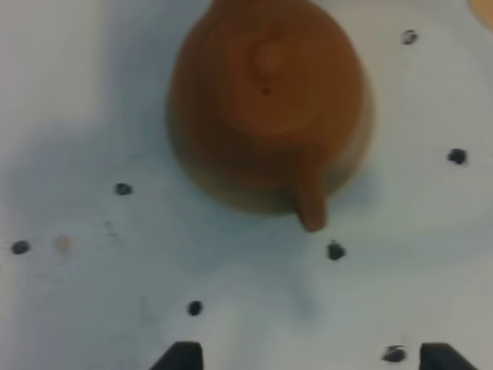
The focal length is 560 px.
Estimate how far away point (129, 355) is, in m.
0.286
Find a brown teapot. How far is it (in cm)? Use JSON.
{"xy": [268, 85], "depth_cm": 23.1}
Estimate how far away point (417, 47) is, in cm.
30.8
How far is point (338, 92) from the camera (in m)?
0.244
